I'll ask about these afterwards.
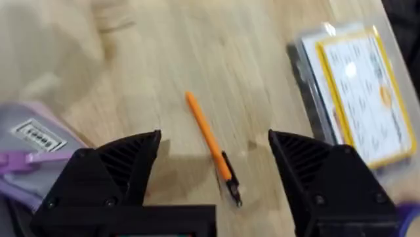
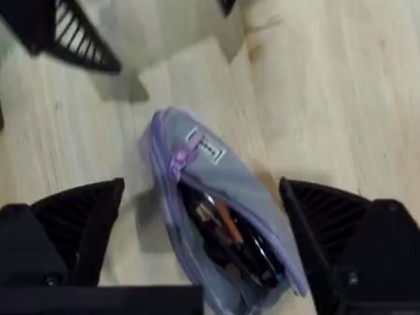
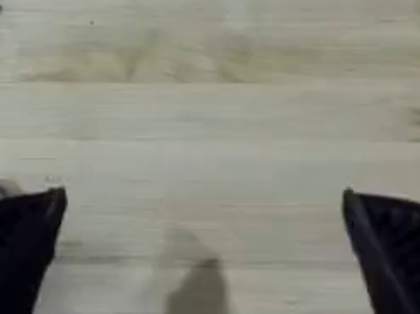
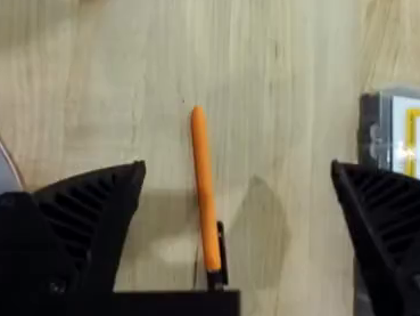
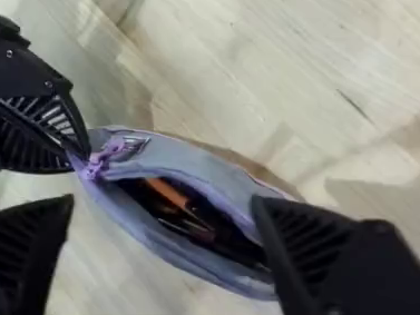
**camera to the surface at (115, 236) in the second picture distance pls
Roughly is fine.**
392 mm.

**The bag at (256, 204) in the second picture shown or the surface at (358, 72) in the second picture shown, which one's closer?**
The bag at (256, 204) in the second picture shown.

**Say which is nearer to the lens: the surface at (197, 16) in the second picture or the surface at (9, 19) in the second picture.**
The surface at (9, 19) in the second picture.

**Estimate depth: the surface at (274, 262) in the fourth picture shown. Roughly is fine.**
316 mm.

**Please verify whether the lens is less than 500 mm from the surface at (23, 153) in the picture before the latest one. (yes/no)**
Yes.

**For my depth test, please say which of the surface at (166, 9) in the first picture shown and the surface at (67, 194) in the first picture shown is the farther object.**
The surface at (166, 9) in the first picture shown.

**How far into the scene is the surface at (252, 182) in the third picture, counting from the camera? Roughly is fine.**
444 mm.

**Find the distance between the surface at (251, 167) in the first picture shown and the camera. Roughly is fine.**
297 mm.

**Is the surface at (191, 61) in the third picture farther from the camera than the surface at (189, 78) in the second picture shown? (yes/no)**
Yes.

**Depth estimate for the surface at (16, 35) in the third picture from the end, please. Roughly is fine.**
488 mm.

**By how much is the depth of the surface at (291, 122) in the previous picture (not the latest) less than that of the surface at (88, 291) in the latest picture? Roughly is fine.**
104 mm.

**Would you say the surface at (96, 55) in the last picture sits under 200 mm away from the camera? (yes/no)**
No.

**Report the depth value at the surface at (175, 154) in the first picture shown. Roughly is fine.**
284 mm.

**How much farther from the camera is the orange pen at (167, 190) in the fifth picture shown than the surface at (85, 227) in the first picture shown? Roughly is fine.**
176 mm.

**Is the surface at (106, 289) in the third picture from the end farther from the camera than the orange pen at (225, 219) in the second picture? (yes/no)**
Yes.

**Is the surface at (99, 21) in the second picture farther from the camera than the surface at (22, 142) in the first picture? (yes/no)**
Yes.

